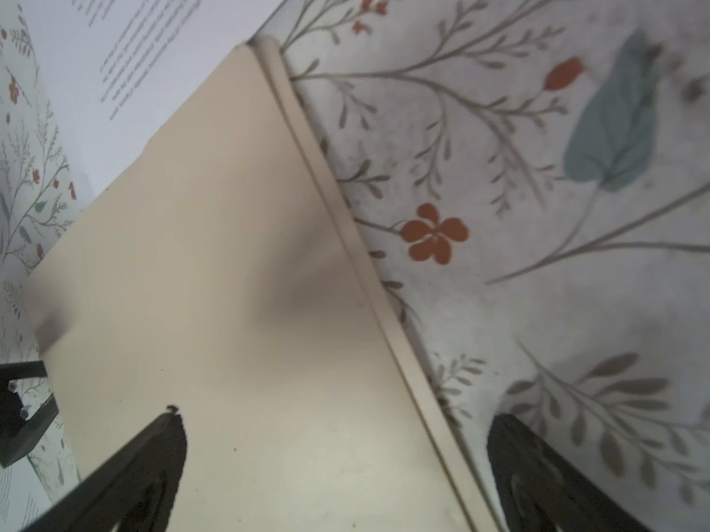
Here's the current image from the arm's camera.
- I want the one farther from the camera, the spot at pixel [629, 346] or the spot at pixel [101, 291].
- The spot at pixel [101, 291].
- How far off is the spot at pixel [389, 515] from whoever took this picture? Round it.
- 0.12 m.
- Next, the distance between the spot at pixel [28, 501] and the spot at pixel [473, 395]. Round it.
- 0.49 m.
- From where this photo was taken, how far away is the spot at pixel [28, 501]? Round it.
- 0.33 m.
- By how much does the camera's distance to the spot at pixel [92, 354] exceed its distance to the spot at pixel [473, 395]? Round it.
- 0.09 m.
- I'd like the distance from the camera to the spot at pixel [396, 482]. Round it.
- 0.12 m.
